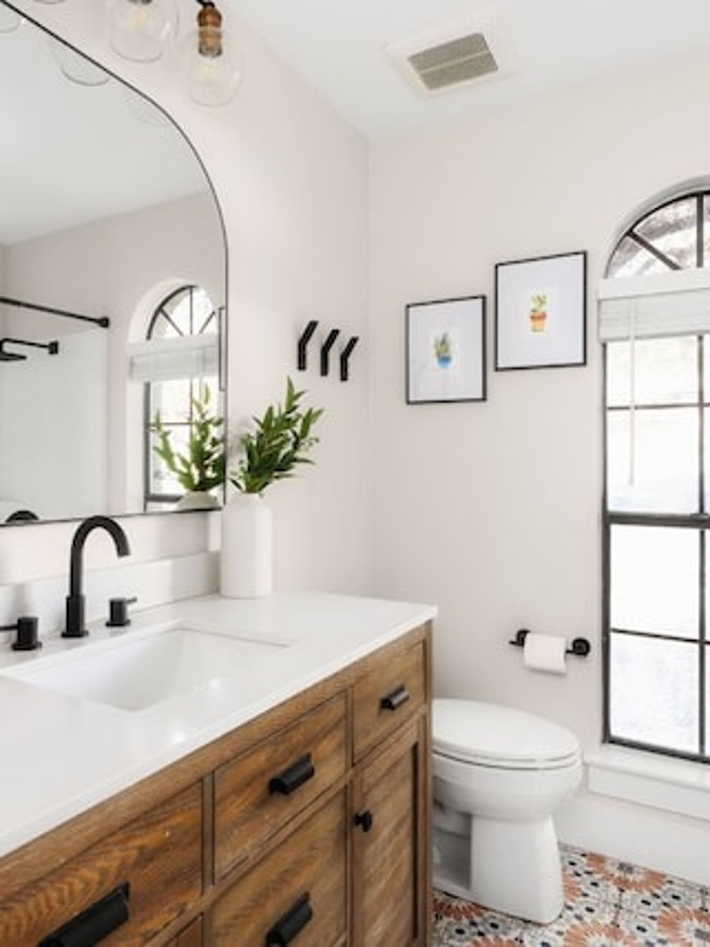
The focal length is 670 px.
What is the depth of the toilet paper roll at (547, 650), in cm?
222.5
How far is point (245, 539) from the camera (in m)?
1.751
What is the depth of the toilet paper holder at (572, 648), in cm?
221.1
